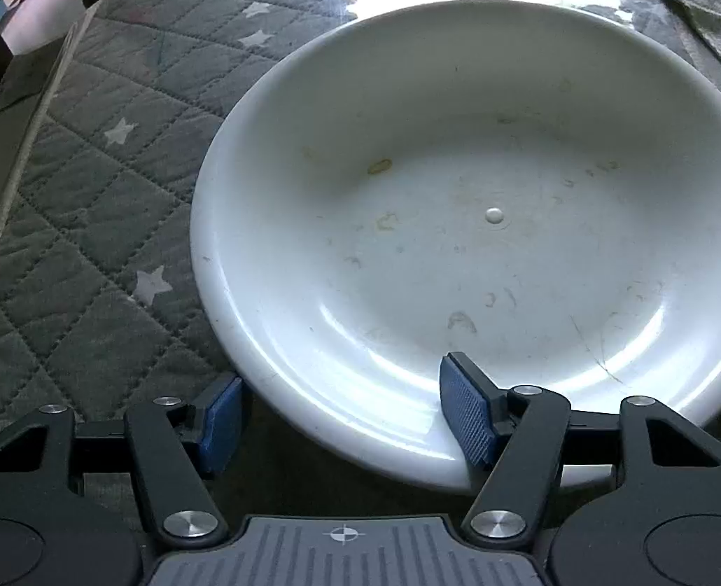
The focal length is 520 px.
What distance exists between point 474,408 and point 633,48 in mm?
178

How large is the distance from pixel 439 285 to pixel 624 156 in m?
0.099

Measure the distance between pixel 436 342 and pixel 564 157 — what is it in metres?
0.100

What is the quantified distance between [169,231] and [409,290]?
121mm

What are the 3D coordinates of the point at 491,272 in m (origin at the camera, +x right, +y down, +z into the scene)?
(0.049, -0.007, 0.192)

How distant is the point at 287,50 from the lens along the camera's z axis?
30.1 cm

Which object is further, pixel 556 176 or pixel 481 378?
pixel 556 176

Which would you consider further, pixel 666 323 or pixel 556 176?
pixel 556 176

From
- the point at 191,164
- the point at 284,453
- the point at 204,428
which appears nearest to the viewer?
the point at 204,428

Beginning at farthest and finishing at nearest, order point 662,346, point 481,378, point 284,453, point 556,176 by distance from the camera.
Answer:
point 556,176 → point 284,453 → point 662,346 → point 481,378

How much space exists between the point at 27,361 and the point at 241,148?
0.479 feet

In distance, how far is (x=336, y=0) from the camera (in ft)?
1.071

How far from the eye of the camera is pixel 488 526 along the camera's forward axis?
64mm

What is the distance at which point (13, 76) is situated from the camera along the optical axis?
5.667 feet

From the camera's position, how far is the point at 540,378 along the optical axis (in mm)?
163

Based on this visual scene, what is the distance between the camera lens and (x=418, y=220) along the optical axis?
21.0 cm

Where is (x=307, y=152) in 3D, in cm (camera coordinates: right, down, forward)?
(-2.1, -5.7, 20.7)

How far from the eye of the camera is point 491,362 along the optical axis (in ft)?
0.554

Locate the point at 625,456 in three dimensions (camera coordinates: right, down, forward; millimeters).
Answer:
(43, 27, 74)

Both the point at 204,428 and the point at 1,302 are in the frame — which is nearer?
the point at 204,428

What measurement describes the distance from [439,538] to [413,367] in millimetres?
109

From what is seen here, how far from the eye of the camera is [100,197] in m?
0.259

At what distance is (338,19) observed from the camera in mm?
311
